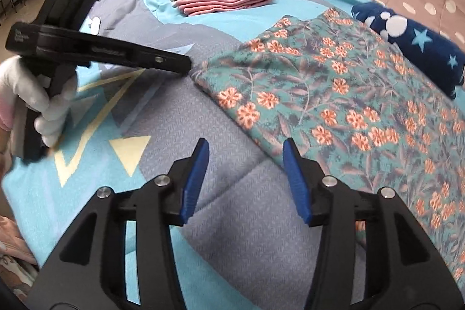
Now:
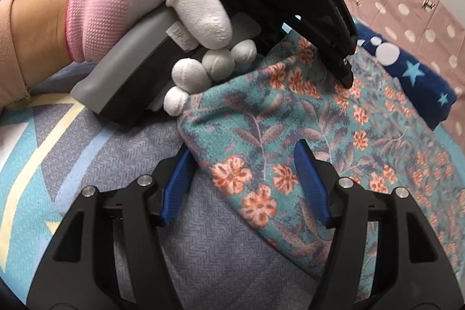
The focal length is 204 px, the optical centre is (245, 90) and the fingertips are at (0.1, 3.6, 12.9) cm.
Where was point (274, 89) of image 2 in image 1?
[256, 52]
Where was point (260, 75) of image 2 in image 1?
[241, 46]
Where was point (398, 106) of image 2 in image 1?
[389, 65]
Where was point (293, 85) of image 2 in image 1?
[274, 49]
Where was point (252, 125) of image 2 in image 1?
[244, 72]
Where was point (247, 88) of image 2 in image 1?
[233, 53]
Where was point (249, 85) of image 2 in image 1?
[234, 51]
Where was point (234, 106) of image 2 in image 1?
[228, 64]
